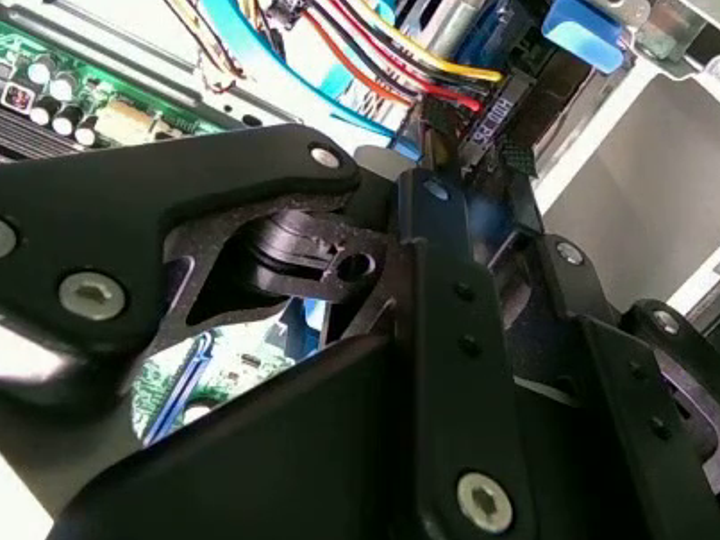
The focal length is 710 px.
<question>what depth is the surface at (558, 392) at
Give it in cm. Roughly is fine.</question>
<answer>10 centimetres</answer>
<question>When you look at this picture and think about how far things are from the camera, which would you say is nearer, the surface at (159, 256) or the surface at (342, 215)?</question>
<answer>the surface at (159, 256)</answer>
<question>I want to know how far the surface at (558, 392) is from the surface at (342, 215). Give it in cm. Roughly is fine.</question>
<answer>4 centimetres</answer>
